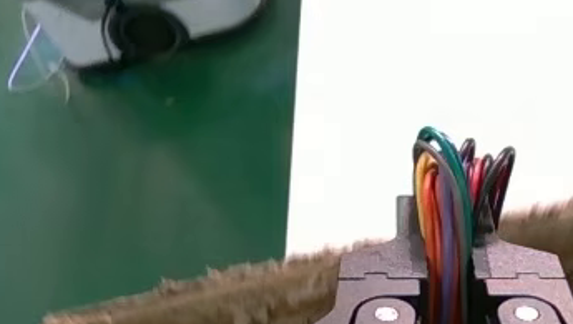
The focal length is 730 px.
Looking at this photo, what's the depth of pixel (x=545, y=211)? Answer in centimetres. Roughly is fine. Around 18 centimetres.
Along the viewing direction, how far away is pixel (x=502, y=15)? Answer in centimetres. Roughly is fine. Roughly 68 centimetres from the viewpoint.
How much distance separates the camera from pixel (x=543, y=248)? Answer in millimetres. I'd estimate 182 millimetres.
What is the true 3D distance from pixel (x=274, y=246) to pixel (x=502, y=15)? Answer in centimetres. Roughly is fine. 95 centimetres or so.
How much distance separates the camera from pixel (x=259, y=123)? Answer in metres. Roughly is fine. 1.79 metres, roughly.
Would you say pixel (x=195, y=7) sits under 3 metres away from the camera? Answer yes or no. Yes
